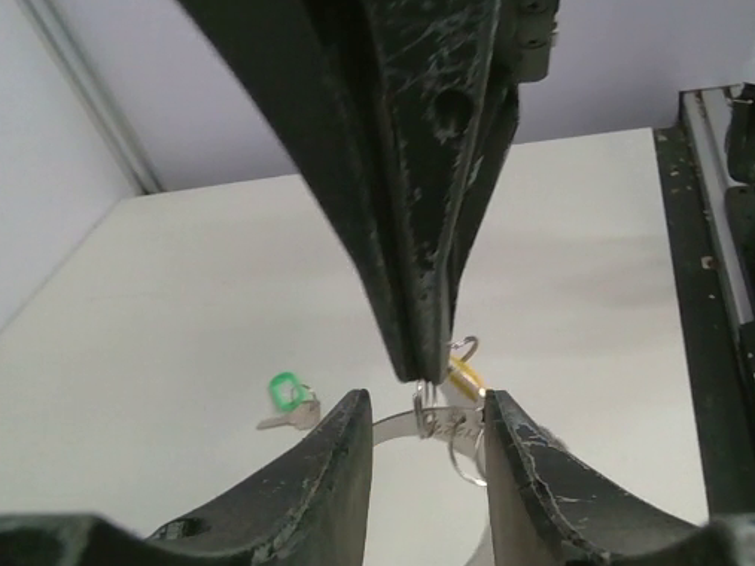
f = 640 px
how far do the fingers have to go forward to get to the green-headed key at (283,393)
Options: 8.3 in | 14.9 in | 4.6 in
8.3 in
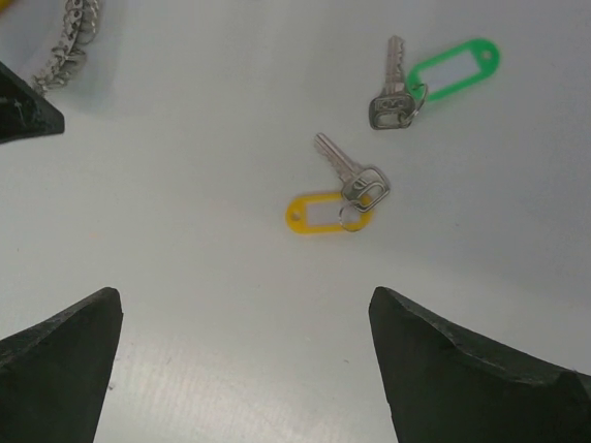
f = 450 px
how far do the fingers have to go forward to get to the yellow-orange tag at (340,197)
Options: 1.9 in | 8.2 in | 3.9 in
3.9 in
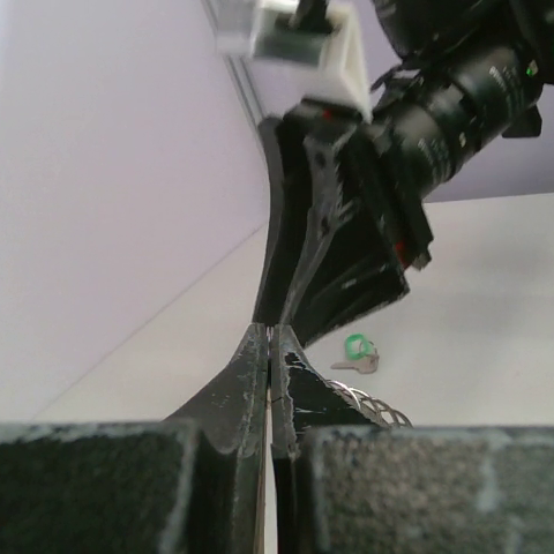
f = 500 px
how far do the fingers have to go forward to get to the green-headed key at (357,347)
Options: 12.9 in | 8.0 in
8.0 in
